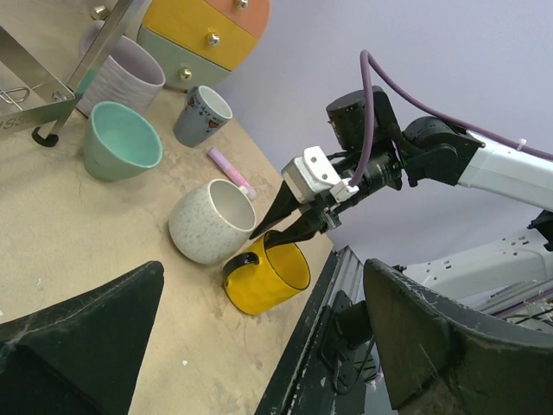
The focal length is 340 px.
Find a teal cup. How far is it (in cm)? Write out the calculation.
Location: (123, 147)
Edge pixels: (85, 141), (160, 141)
Size in the image = 160 - 85 = 75 px
True size ≈ 8.6 cm
Depth = focal length × true size / size in the image = 340 × 8.6 / 75 = 39.0 cm
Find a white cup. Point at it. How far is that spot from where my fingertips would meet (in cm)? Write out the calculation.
Where the fingertips would meet: pixel (262, 267), depth ≈ 14.8 cm
White cup: pixel (212, 220), depth ≈ 37.7 cm
Ahead = object depth - fingertip depth = 37.7 - 14.8 = 22.9 cm
Right of the fingertips ≈ -6.9 cm
Down from the fingertips ≈ -1.3 cm
Total distance = √(ahead² + right² + down²) = √(22.9² + (-6.9)² + (-1.3)²) = 24.0 cm
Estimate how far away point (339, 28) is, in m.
0.728
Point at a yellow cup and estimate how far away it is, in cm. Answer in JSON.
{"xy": [263, 277], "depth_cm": 39.7}
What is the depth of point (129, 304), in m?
0.114
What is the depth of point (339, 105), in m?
0.381
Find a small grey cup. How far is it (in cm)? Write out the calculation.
Location: (206, 112)
Edge pixels: (175, 135), (220, 96)
Size in the image = √((220 - 175)² + (135 - 96)²) = 60 px
True size ≈ 9.9 cm
Depth = focal length × true size / size in the image = 340 × 9.9 / 60 = 56.1 cm
